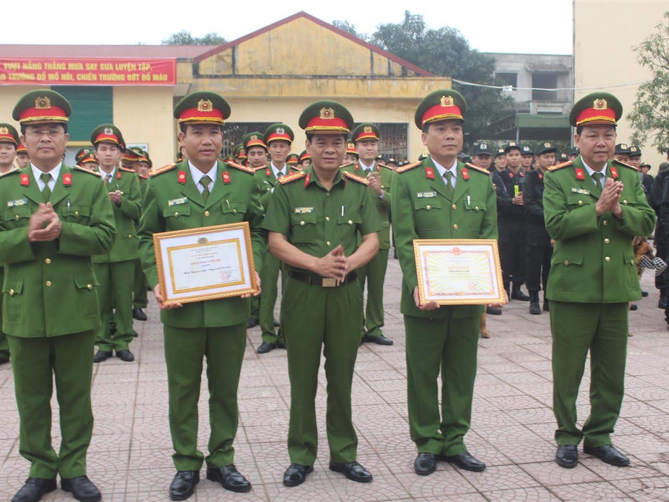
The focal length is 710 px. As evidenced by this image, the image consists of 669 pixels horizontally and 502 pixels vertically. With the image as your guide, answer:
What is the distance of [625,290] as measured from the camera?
4522mm

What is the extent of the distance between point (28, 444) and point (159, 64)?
59.6ft

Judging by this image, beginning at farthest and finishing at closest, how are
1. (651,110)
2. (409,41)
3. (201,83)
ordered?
1. (409,41)
2. (201,83)
3. (651,110)

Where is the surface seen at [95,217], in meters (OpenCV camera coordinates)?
(-1.41, -0.20, 4.15)

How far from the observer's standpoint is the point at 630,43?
92.6 feet

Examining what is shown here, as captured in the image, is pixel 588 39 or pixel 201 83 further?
pixel 588 39

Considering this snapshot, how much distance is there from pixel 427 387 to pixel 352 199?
1272 mm

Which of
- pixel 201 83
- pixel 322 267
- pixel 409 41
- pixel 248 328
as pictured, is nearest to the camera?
pixel 322 267

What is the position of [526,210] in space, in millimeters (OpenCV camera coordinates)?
(2621, -552, 9673)

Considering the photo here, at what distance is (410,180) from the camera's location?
452cm

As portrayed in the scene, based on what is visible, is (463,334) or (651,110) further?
(651,110)

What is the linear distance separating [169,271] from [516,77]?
44.3 m

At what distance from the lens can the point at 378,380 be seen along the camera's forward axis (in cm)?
633

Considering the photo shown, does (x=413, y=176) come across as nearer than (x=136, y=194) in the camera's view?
Yes

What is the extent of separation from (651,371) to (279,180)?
4.20 m

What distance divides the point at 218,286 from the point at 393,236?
1316 millimetres

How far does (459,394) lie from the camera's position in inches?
176

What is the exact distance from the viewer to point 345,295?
426cm

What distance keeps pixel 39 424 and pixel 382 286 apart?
4557 millimetres

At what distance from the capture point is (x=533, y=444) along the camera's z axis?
475 cm

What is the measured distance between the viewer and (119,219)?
7.57 meters

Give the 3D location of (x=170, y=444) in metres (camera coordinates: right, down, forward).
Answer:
(-1.12, 1.32, 4.80)

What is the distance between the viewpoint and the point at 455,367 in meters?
4.48
